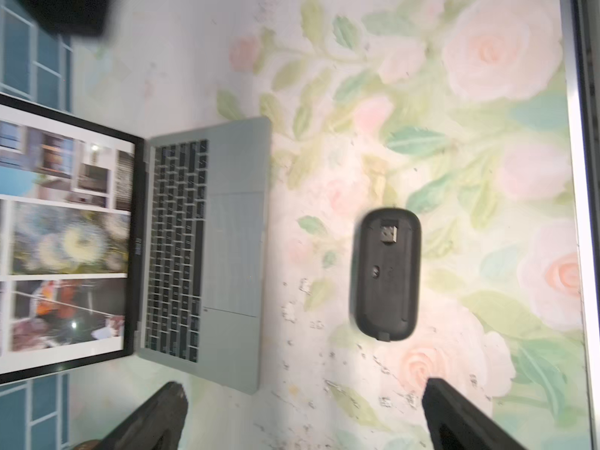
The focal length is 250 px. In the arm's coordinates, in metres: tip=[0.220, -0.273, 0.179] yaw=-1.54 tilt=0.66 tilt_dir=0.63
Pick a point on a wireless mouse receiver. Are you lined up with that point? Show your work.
Wireless mouse receiver: pixel (389, 236)
Spot straight below the gripper: (369, 309)
Gap right in the picture ~ 0.018 m
Gap up in the picture ~ 0.060 m
Picture right, in the arm's axes = (cos(yaw), sin(yaw)) = (cos(-1.54), sin(-1.54)) = (0.031, -1.000)
Picture up, in the arm's axes = (-sin(yaw), cos(yaw)) = (1.000, 0.031)
Move = gap right * picture right + gap up * picture up = 0.018 * (0.031, -1.000) + 0.060 * (1.000, 0.031) = (0.061, -0.016) m
Goal = tip + move = (0.220, -0.273) + (0.061, -0.016) = (0.281, -0.289) m
Distance to move = sqrt(0.061**2 + (-0.016)**2) = 0.063 m
Lined up (within 0.02 m)? 0.063 >= 0.02, so no
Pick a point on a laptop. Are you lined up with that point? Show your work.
Laptop: pixel (116, 266)
Spot straight below the gripper: (369, 309)
Gap right in the picture ~ -0.337 m
Gap up in the picture ~ 0.033 m
Picture right, in the arm's axes = (cos(yaw), sin(yaw)) = (cos(-1.54), sin(-1.54)) = (0.031, -1.000)
Picture up, in the arm's axes = (-sin(yaw), cos(yaw)) = (1.000, 0.031)
Move = gap right * picture right + gap up * picture up = -0.337 * (0.031, -1.000) + 0.033 * (1.000, 0.031) = (0.023, 0.338) m
Goal = tip + move = (0.220, -0.273) + (0.023, 0.338) = (0.243, 0.065) m
Distance to move = sqrt(0.023**2 + 0.338**2) = 0.339 m
Lined up (within 0.02 m)? 0.339 >= 0.02, so no
